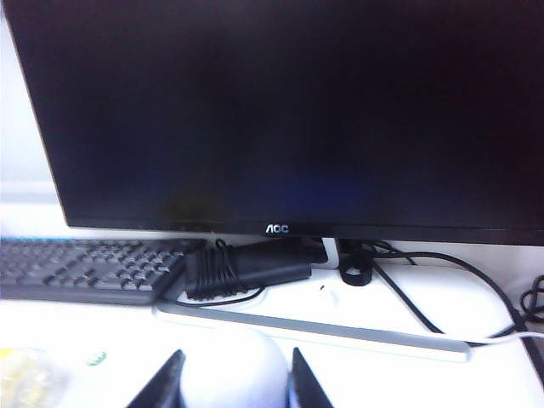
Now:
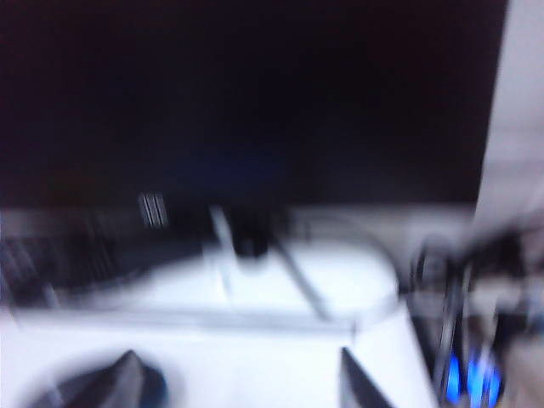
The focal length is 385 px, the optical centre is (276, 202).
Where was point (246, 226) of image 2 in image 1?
[351, 250]
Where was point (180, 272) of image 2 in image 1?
[291, 288]
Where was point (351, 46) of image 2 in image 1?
[471, 89]
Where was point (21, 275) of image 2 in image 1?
[162, 281]
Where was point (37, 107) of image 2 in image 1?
[194, 142]
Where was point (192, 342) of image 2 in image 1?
[310, 350]
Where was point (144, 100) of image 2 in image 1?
[281, 136]
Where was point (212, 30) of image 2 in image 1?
[345, 78]
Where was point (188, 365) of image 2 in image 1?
hidden
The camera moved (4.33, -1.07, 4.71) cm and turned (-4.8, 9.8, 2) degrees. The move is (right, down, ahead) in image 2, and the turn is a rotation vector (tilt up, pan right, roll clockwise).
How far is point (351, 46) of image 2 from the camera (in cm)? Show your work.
Match in image 1: (471, 89)
Lens distortion: small
Without the rotation = (471, 89) rotated by (4.8, -9.8, -2) degrees = (394, 57)
Disparity in x = 394 - 351 = 43 px
Pixels from centre = 394 - 276 = 118 px
Depth = (focal length * move right - pixels from centre * move ahead) / disparity = (385 * 4.33 - 118 * 4.71) / 43 = (1667.05 - 555.78) / 43 = 1111.27 / 43 = 25.8 cm
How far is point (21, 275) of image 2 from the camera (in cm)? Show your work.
Match in image 1: (162, 281)
Lens distortion: small
Without the rotation = (162, 281) rotated by (4.8, -9.8, -2) degrees = (91, 257)
Disparity in x = 91 - 21 = 70 px
Pixels from centre = 91 - 276 = -185 px
Depth = (focal length * move right - pixels from centre * move ahead) / disparity = (385 * 4.33 - (-185) * 4.71) / 70 = (1667.05 - (-871.35)) / 70 = 2538.4 / 70 = 36.3 cm
